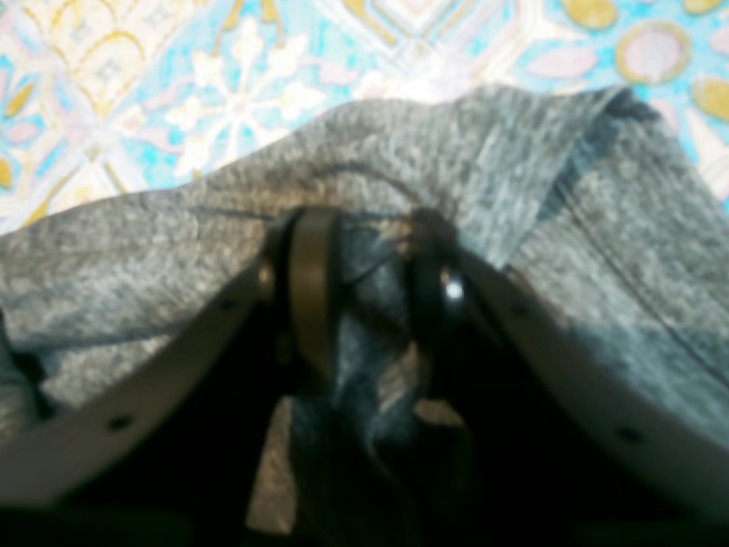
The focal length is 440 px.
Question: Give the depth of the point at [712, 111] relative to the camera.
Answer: 10.3 centimeters

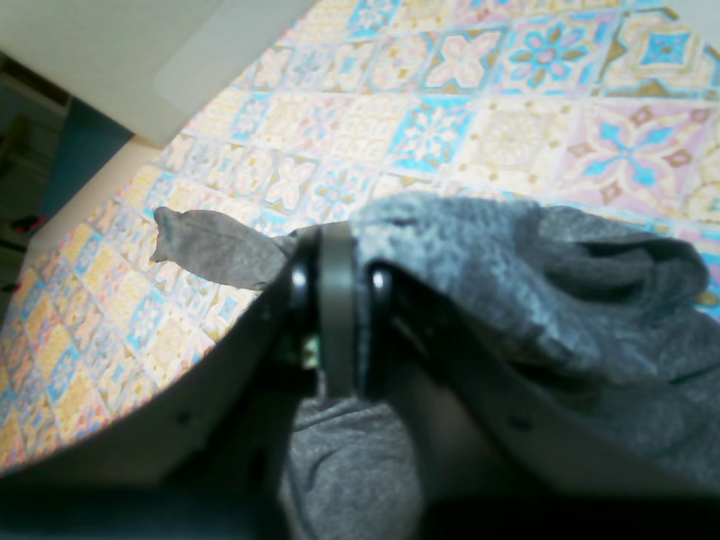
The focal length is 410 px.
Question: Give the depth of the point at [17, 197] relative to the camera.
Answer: 297.4 centimeters

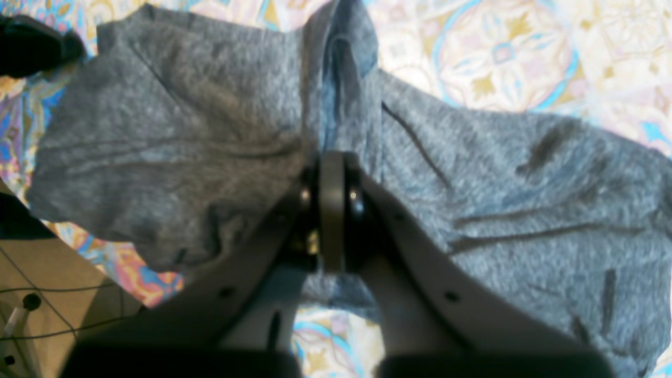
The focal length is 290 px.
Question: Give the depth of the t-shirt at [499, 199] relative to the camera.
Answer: 18.1 centimeters

